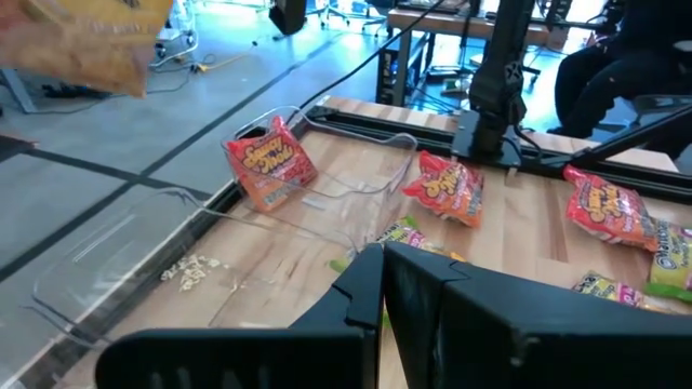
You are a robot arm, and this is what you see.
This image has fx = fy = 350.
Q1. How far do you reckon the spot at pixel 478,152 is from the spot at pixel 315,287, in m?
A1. The 3D distance between the spot at pixel 478,152 and the spot at pixel 315,287 comes to 0.419 m.

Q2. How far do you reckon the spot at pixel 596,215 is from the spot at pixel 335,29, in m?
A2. The 3D distance between the spot at pixel 596,215 and the spot at pixel 335,29 comes to 4.552 m.

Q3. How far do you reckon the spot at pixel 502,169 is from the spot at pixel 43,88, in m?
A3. The 3D distance between the spot at pixel 502,169 and the spot at pixel 43,88 comes to 3.422 m.

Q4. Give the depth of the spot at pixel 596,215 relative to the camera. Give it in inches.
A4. In camera coordinates, the spot at pixel 596,215 has a depth of 19.9 in.

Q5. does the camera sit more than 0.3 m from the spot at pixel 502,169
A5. yes

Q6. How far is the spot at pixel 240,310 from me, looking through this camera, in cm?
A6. The camera is separated from the spot at pixel 240,310 by 40.5 cm.

